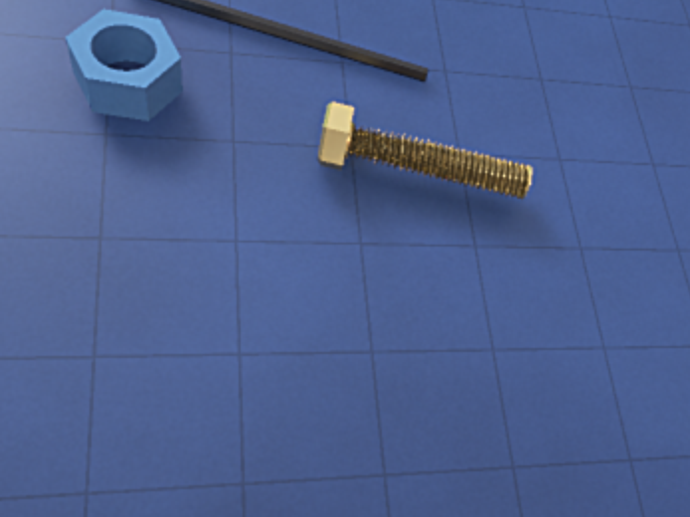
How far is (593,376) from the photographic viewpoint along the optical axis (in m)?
0.166

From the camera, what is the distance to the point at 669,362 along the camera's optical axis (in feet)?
0.558

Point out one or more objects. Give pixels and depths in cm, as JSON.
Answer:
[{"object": "nut", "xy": [126, 46], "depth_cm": 19.0}, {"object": "bolt", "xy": [418, 156], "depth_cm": 18.0}]

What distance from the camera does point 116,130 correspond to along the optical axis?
183 millimetres

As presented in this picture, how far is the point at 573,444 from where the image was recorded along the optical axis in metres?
0.157

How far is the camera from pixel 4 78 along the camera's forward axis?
0.610 feet

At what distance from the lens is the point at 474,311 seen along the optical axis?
17.1 cm

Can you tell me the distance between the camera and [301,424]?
153mm

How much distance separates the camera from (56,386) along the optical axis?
15.1 cm

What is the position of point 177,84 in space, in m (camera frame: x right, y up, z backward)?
(-0.035, 0.036, -0.187)
